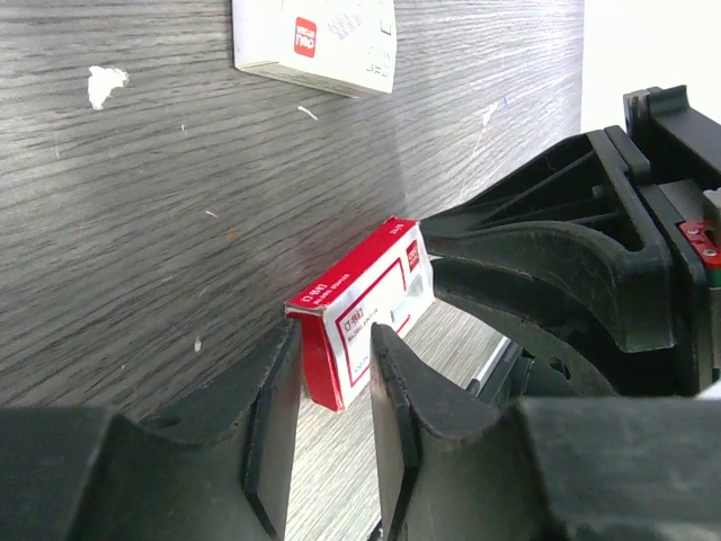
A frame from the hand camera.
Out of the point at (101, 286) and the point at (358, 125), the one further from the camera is the point at (358, 125).
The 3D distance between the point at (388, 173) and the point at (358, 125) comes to 1.1 in.
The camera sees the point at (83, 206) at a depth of 3.7 in.
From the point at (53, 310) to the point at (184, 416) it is 1.5 in.
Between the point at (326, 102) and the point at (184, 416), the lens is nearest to the point at (184, 416).
